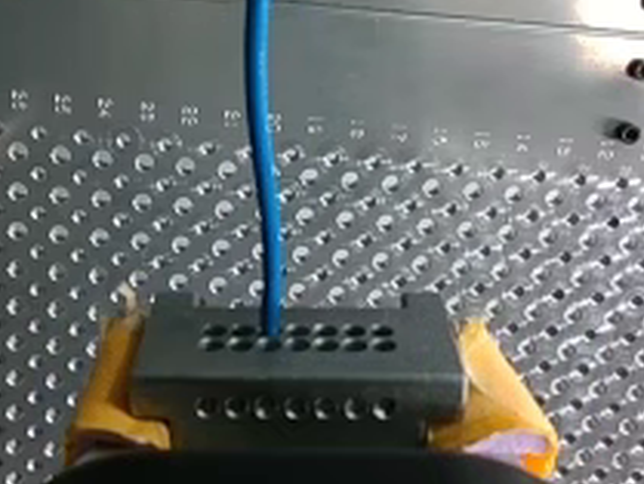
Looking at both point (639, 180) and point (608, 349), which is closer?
point (639, 180)

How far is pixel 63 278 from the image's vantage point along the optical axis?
0.458 meters

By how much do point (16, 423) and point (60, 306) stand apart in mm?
70

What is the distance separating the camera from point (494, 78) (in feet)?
1.429

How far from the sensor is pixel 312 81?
0.432 m

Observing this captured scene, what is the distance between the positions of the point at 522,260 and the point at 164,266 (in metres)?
0.178

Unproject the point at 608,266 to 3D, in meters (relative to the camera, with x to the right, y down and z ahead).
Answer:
(0.142, 0.012, 0.469)

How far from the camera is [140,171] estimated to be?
1.450 ft

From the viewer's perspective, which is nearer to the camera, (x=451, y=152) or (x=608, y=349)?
(x=451, y=152)

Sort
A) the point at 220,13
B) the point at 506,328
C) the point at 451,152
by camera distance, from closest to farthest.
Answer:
the point at 220,13, the point at 451,152, the point at 506,328

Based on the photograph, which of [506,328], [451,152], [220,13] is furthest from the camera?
[506,328]

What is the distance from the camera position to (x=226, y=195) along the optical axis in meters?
0.448

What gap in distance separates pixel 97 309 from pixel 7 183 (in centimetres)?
7.7

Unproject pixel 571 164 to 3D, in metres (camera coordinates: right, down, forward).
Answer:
(0.120, -0.037, 0.451)

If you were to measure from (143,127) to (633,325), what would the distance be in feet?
0.869

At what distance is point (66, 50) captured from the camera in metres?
0.422

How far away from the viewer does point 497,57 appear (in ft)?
1.418

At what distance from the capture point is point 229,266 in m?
0.460

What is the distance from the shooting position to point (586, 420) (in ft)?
1.637

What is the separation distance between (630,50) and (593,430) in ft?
0.652

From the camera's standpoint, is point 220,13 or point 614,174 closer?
point 220,13

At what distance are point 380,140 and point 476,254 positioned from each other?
0.250 feet

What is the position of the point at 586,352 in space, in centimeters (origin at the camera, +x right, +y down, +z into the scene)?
(13.6, 5.7, 48.5)
